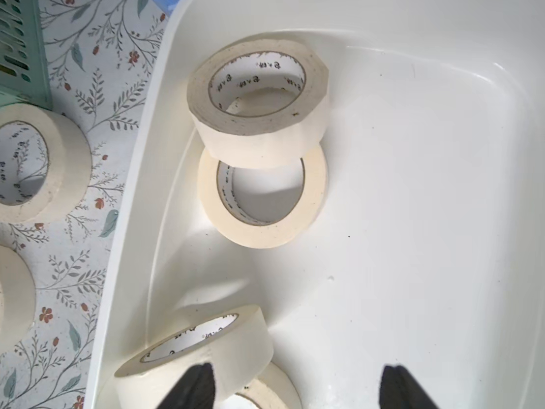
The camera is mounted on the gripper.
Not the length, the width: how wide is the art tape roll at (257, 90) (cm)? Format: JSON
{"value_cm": 11.3}

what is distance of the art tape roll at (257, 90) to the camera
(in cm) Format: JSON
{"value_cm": 31.3}

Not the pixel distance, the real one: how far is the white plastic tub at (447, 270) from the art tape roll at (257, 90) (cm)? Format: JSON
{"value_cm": 23.6}

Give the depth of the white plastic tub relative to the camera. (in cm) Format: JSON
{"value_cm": 30.4}

